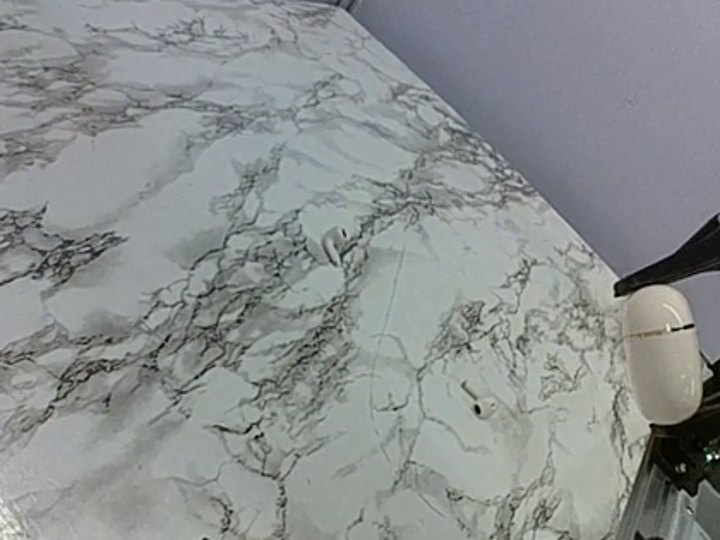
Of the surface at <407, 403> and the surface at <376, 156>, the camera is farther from the surface at <376, 156>.
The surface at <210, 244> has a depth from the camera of 383 mm.
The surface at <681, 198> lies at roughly 680 mm from the camera.
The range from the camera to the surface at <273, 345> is 355 mm.
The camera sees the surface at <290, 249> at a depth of 421 mm.
